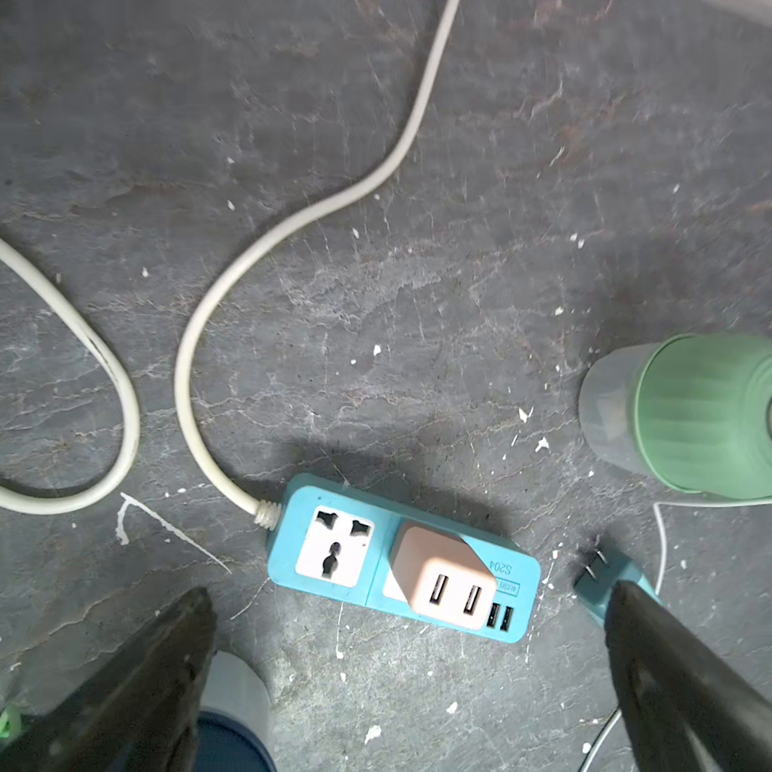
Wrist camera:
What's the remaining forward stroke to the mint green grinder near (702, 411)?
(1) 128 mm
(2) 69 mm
1

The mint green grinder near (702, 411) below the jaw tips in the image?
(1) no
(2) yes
1

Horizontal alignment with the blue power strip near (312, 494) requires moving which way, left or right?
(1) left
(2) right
1

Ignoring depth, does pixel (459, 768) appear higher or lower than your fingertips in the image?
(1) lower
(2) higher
1

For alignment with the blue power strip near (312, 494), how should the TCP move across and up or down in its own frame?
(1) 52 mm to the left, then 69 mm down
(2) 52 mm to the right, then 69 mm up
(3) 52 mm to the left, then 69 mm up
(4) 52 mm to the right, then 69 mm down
1

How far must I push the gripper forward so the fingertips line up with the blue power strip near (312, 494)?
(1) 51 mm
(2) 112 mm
2

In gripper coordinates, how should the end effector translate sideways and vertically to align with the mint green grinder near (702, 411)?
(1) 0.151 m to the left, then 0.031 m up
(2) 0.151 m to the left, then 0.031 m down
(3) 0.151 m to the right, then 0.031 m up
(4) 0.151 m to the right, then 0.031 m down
4

